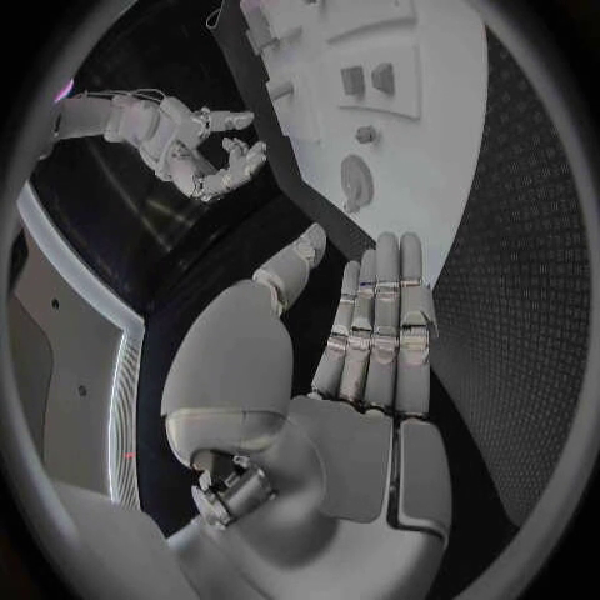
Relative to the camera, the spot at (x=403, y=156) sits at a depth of 4.8 in.
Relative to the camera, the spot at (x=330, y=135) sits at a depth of 7.9 in.
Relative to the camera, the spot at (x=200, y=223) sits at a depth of 58.4 in.
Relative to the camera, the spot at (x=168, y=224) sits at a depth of 50.9 in.
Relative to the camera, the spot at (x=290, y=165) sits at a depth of 16.1 in.
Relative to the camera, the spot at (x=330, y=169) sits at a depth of 10.0 in.
